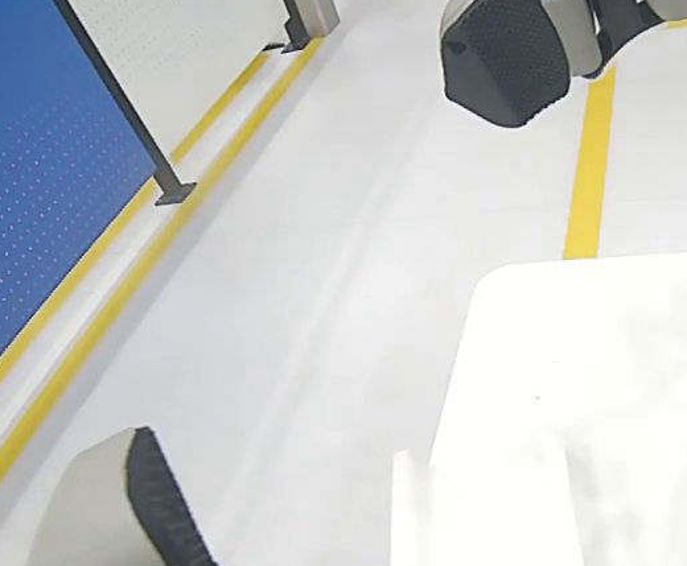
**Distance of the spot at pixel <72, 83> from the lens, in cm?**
About 264.3 centimeters

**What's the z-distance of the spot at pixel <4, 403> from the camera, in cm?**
About 225.3 centimeters

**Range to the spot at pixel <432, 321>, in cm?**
About 177.2 centimeters

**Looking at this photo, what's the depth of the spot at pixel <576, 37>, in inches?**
About 9.0 inches

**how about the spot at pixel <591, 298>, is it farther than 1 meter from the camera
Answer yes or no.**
No

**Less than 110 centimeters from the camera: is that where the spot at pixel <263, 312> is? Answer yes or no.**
No

